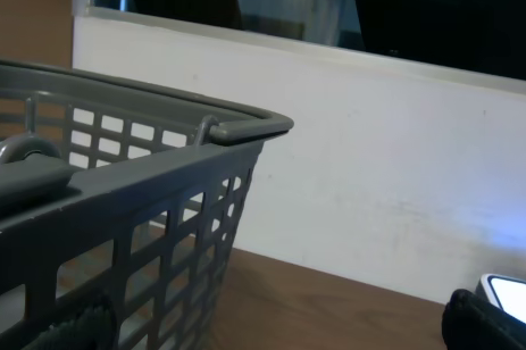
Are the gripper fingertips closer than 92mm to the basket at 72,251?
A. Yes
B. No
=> A
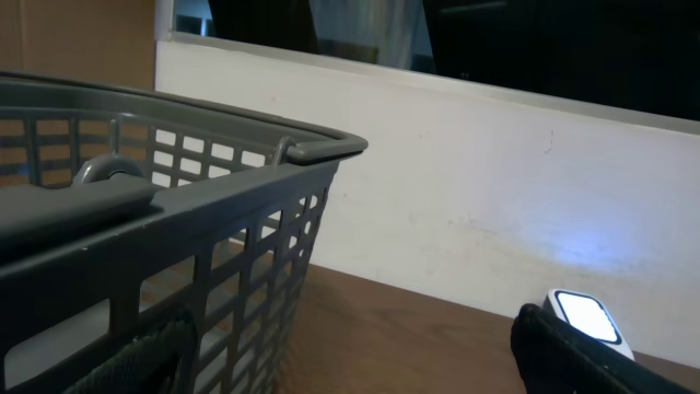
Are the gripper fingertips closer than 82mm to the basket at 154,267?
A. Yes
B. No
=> A
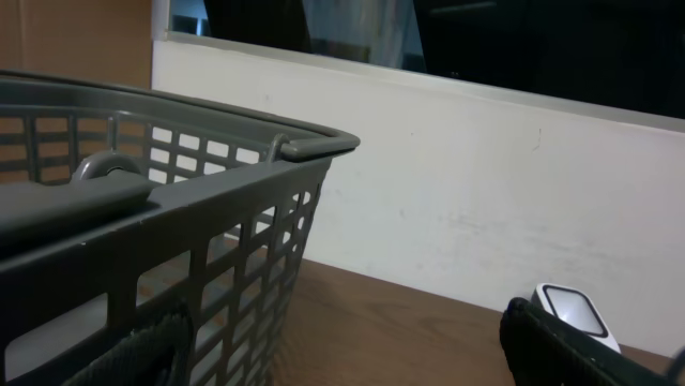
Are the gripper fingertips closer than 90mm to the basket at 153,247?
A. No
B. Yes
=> B
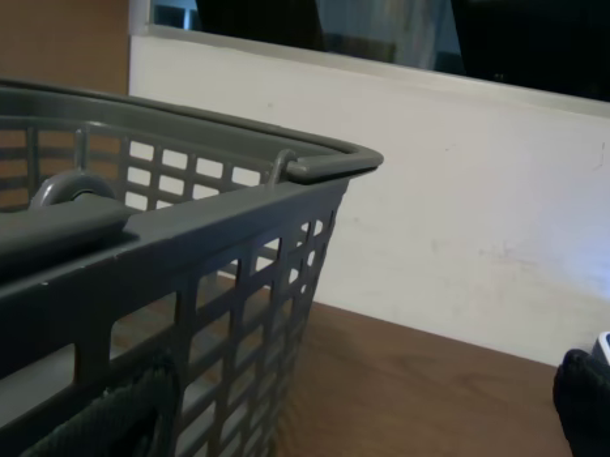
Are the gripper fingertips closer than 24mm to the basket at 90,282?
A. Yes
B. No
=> B
